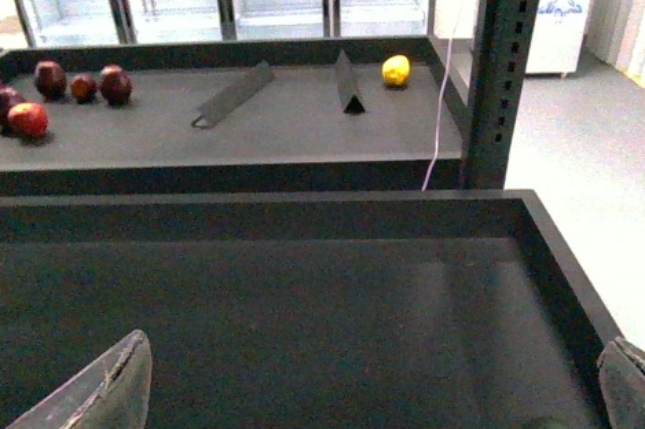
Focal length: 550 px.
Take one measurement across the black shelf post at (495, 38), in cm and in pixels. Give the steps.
True size ≈ 7.1 cm
Edges: (475, 35), (529, 44)
Size in the image = √((529 − 475)² + (44 − 35)²) = 55 px
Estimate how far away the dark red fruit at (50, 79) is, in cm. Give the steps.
True size ≈ 9.3 cm
Edges: (50, 61), (50, 99)
Size in the image = 99 − 61 = 38 px
Depth = focal length × true size / size in the image = 550 × 9.3 / 38 = 134.6 cm
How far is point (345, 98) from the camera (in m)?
1.263
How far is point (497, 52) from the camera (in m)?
0.708
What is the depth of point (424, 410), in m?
0.565
